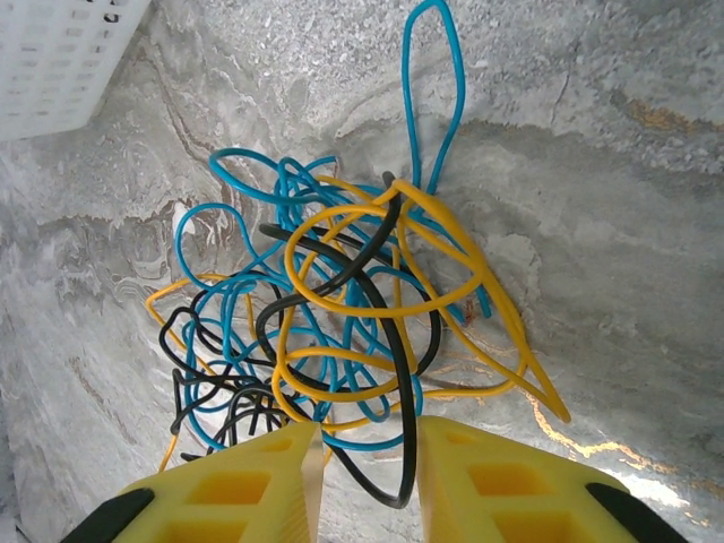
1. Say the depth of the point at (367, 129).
13.6 centimeters
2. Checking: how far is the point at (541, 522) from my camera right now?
5.9 centimeters
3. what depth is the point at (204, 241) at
20.4 centimeters
